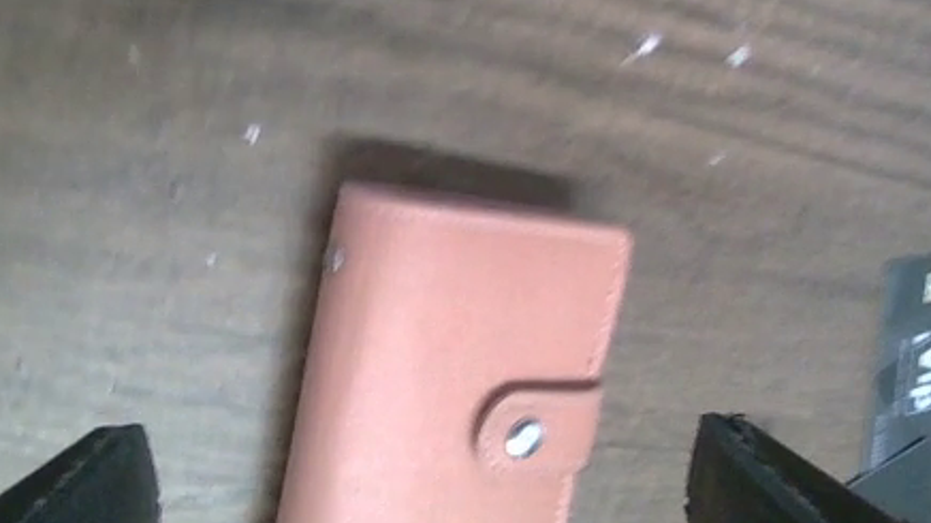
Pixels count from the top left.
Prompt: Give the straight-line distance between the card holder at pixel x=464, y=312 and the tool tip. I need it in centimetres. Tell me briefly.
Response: The distance separating the card holder at pixel x=464, y=312 from the fingertips is 9.9 cm.

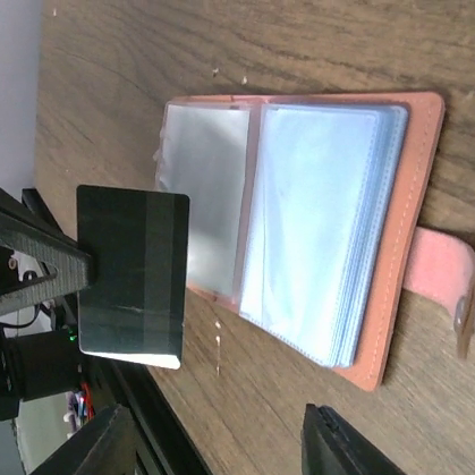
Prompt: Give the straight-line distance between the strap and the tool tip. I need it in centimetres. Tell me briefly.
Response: The distance separating the strap from the fingertips is 9.2 cm.

